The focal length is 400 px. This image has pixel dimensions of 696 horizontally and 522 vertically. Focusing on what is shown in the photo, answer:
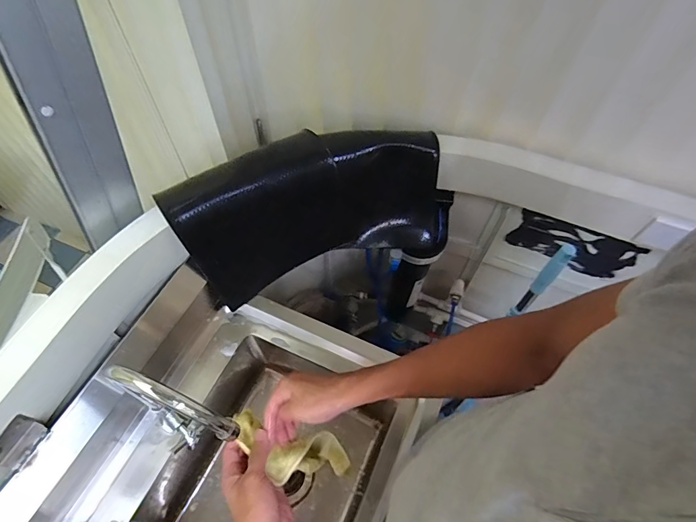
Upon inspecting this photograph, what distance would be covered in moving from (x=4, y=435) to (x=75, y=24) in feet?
1.69

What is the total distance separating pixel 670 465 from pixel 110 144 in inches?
26.14

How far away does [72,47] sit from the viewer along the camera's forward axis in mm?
471

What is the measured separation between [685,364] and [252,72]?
89.3 centimetres

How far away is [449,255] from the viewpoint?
3.374 ft

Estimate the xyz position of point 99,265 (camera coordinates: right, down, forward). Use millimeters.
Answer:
(-382, 7, 619)

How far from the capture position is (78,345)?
588 millimetres

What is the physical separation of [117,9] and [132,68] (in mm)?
113

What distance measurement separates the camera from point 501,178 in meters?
0.73

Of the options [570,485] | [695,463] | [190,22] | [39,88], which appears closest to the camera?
[695,463]

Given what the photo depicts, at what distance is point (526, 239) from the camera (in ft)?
2.89

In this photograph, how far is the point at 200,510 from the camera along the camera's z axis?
76.6 cm

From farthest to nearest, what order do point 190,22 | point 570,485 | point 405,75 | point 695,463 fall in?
1. point 405,75
2. point 190,22
3. point 570,485
4. point 695,463

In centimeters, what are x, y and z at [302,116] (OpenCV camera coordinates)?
(-10.4, -33.2, 92.1)

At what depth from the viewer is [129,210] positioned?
0.65 m

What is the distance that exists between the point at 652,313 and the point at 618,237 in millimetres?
605

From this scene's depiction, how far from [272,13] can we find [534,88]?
1.618 feet

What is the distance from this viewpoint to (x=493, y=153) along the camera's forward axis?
0.70 meters

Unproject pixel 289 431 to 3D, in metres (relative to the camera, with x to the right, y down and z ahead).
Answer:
(-0.078, 0.229, 0.539)

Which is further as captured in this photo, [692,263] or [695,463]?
[692,263]

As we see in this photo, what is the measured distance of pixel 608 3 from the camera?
0.48 metres

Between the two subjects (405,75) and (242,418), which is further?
(405,75)

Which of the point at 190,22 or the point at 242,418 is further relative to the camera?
the point at 190,22
